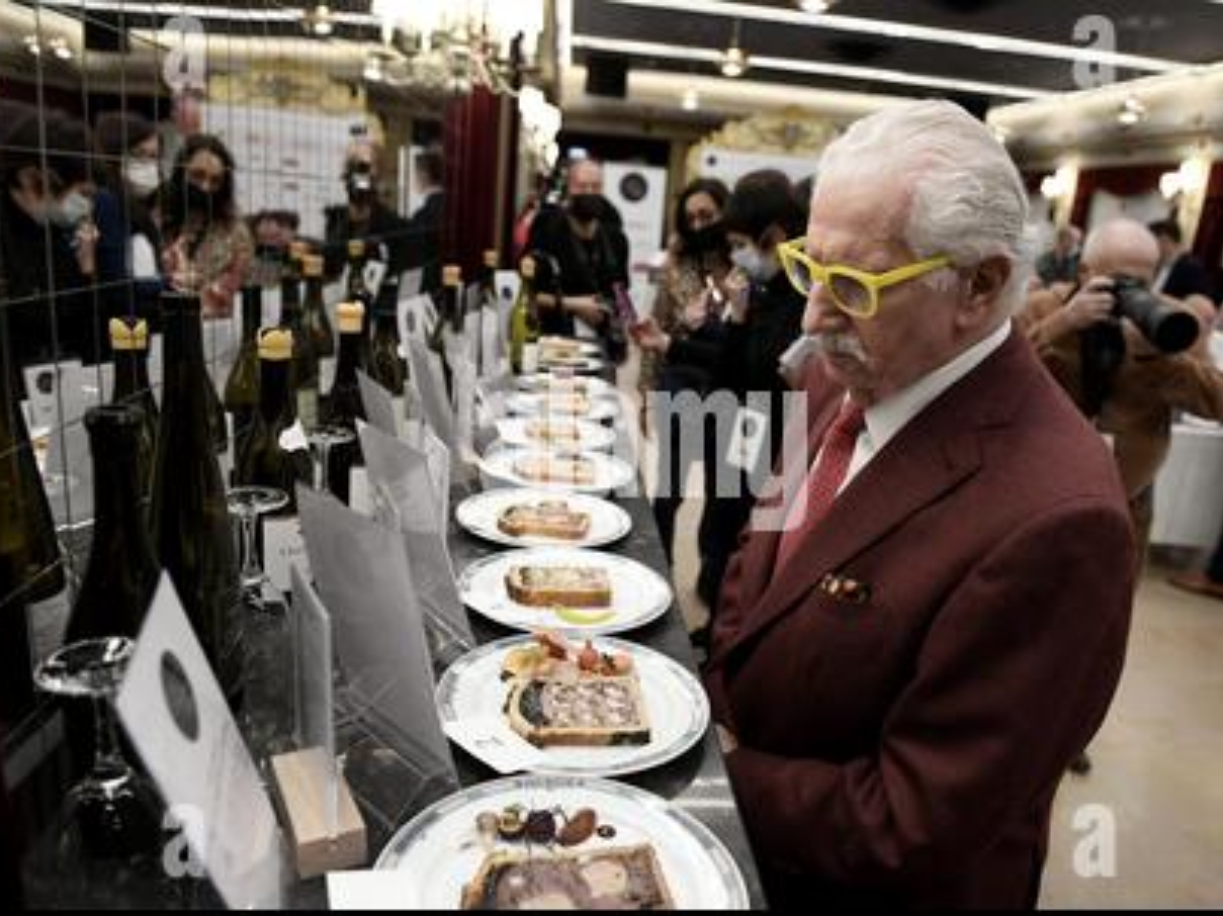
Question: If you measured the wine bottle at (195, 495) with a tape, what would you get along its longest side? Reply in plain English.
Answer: Physically, the wine bottle at (195, 495) is about 33.9 cm in length.

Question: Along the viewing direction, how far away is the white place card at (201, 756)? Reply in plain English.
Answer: The estimated depth of the white place card at (201, 756) from the camera is 66.6 cm.

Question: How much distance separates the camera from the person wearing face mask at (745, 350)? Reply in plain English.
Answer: Relative to the camera, the person wearing face mask at (745, 350) sits at a depth of 257.9 cm.

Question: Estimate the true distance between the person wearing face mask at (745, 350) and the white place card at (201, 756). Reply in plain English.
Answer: A straight line from the person wearing face mask at (745, 350) to the white place card at (201, 756) would be 202.0 cm long.

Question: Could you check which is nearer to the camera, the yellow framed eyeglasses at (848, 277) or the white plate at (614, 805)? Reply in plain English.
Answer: Of the yellow framed eyeglasses at (848, 277) and the white plate at (614, 805), the one in front from the camera's view is the white plate.

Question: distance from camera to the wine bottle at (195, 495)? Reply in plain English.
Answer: Looking through the camera, the wine bottle at (195, 495) is about 99.7 cm away.

